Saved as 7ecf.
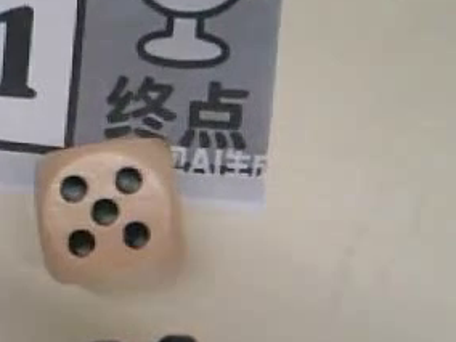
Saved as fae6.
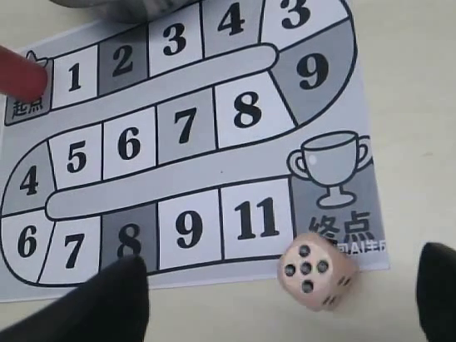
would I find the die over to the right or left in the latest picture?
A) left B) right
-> B)
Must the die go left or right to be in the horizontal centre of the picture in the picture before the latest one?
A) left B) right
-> B)
